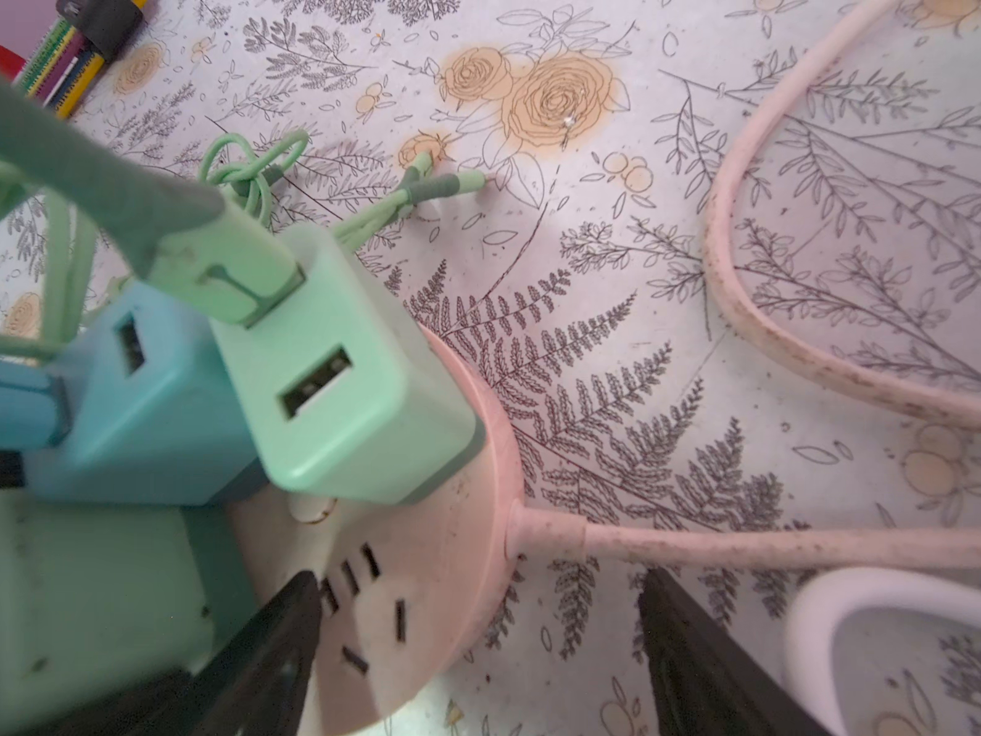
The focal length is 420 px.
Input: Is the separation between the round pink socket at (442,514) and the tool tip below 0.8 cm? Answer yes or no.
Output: no
